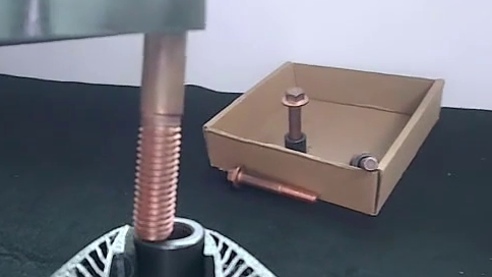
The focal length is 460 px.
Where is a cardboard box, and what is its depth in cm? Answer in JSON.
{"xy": [380, 114], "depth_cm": 49.1}
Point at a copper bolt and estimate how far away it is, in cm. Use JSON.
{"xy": [236, 175], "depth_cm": 41.4}
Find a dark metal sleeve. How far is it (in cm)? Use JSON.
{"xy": [170, 271], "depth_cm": 12.2}
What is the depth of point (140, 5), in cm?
9.0
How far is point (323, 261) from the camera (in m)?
0.32
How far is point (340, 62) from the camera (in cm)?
54.8
